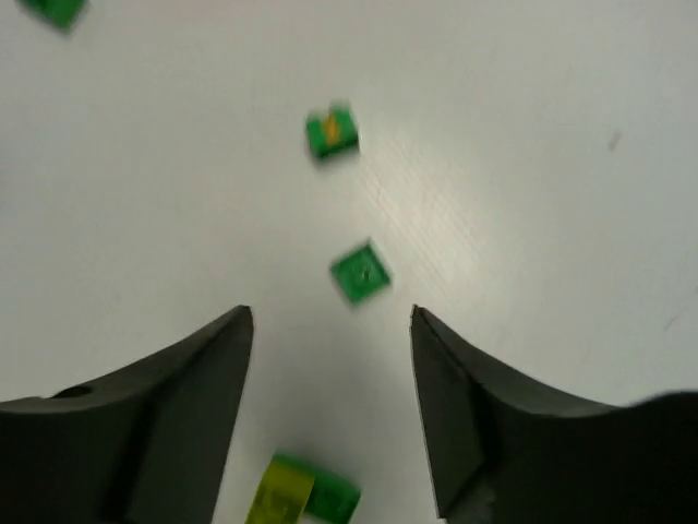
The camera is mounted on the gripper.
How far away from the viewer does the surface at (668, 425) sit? 35 mm
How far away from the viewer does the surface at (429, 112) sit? 292 mm
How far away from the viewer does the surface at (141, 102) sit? 308 mm
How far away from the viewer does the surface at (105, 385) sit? 79 mm
